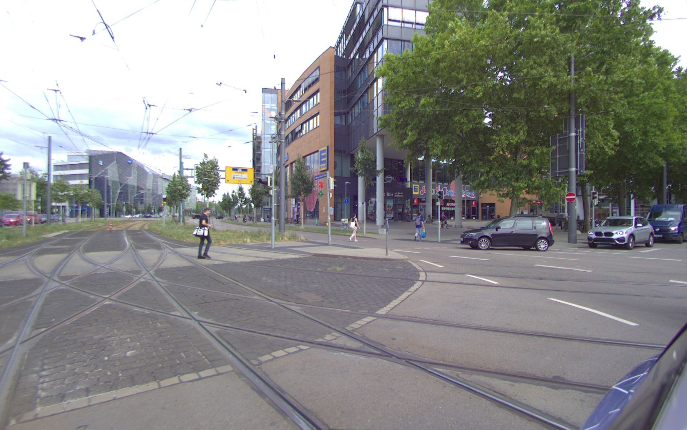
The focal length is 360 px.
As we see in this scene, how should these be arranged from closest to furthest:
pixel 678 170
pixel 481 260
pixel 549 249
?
pixel 481 260 < pixel 549 249 < pixel 678 170

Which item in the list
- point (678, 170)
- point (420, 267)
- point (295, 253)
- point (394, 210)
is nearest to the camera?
point (420, 267)

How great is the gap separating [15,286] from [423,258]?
416 inches

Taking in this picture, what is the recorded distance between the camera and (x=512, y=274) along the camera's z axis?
912cm

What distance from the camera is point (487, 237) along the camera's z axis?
54.1ft

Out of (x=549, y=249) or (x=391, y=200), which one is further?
(x=391, y=200)

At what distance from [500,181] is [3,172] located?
34.4 m

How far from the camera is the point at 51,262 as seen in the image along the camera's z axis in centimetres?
1099

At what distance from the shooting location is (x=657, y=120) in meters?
26.5

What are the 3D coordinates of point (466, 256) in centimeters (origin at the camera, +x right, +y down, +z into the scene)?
(457, 156, 1279)

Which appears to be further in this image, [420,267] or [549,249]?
[549,249]

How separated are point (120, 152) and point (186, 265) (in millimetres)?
20319

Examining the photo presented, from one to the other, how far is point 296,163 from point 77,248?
2412 cm

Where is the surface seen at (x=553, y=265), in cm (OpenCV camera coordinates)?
(625, 153, 1035)

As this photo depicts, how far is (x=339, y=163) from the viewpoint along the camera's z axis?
168 feet

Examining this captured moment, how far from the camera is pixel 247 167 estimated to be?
153 ft

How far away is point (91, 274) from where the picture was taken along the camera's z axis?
8862 millimetres

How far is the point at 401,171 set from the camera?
56.4 m

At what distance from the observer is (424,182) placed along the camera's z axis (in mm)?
58523

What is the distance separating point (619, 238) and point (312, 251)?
51.1 ft

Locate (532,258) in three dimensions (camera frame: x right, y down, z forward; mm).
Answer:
(6621, 1567, 12153)

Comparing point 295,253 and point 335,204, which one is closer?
point 295,253

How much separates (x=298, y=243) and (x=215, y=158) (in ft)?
53.3
